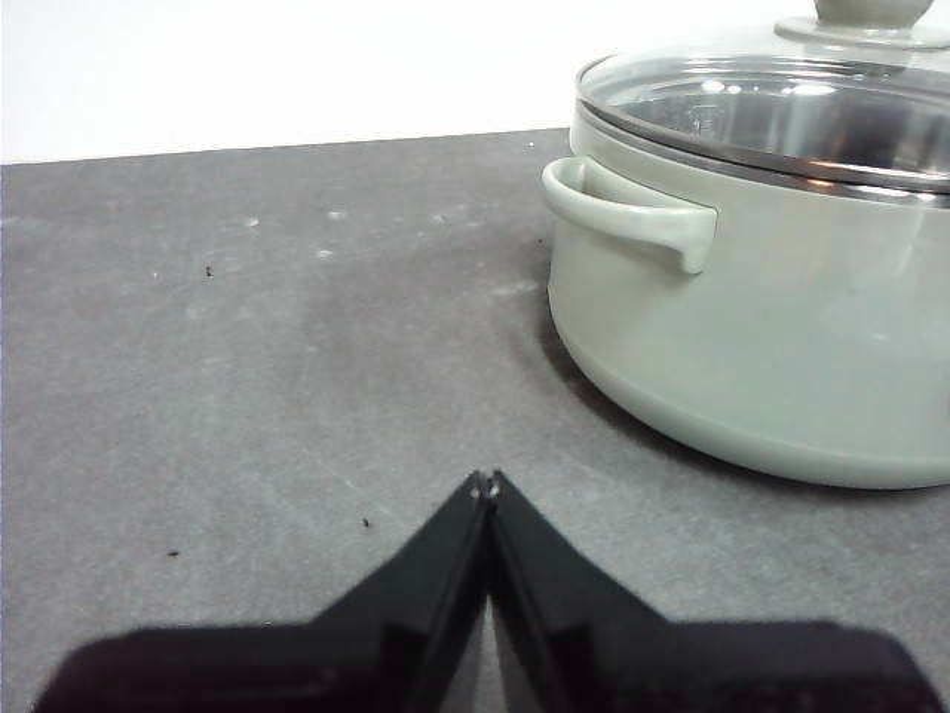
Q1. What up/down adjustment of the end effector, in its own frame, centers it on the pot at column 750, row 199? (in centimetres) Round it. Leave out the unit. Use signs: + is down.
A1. -4

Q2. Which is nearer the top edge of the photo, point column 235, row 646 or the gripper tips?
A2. the gripper tips

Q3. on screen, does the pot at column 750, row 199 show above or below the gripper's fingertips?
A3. above

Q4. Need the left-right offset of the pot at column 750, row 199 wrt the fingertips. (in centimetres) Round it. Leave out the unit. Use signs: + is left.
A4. -9

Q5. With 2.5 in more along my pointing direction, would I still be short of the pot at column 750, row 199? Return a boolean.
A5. true

